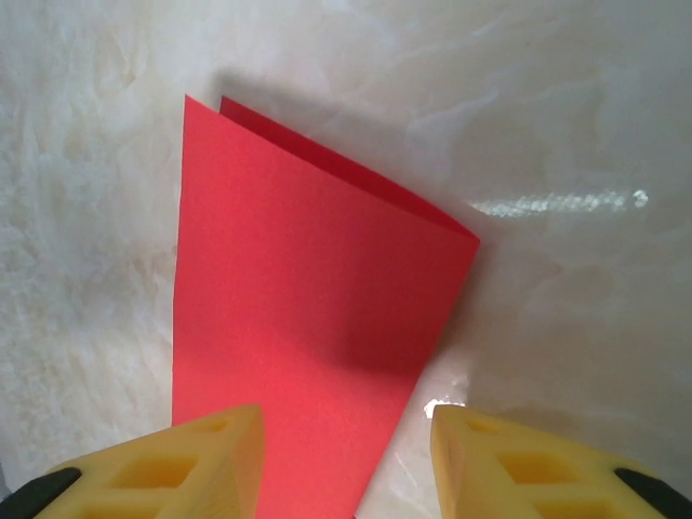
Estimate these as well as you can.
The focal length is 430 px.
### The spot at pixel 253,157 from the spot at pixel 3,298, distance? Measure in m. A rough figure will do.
0.35 m

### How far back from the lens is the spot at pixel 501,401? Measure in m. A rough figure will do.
0.09 m

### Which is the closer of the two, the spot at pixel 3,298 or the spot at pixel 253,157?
The spot at pixel 253,157

